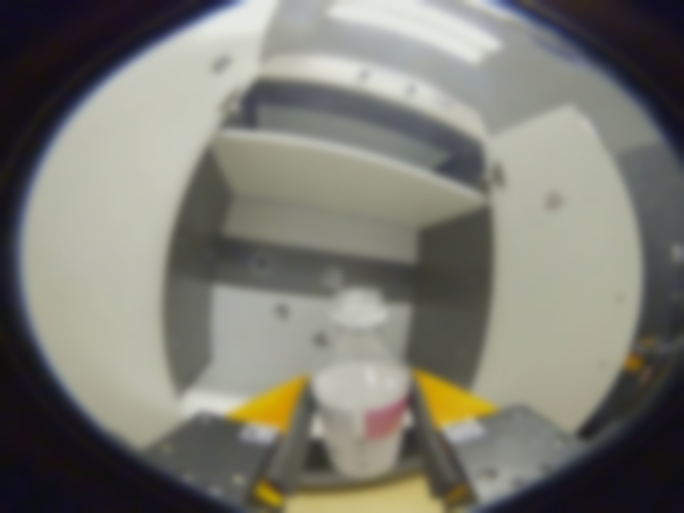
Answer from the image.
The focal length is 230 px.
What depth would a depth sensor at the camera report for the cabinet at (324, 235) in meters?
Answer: ~0.546m
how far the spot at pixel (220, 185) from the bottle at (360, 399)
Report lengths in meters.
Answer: ~0.461m
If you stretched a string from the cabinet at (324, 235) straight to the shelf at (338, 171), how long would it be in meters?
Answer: ~0.218m
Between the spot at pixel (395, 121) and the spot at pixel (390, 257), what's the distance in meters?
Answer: ~0.377m
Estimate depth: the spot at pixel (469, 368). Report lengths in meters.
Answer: ~0.336m
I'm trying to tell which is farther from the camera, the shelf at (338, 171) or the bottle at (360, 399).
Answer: the shelf
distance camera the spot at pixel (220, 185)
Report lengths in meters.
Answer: ~0.392m
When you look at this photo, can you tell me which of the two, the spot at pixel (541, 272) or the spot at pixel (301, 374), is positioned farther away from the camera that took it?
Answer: the spot at pixel (301, 374)
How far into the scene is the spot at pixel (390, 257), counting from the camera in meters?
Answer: ~0.579m
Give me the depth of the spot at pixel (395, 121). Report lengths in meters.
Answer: ~0.383m
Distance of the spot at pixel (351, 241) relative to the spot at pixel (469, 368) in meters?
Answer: ~0.423m
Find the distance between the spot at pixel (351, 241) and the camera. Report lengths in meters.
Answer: ~0.559m
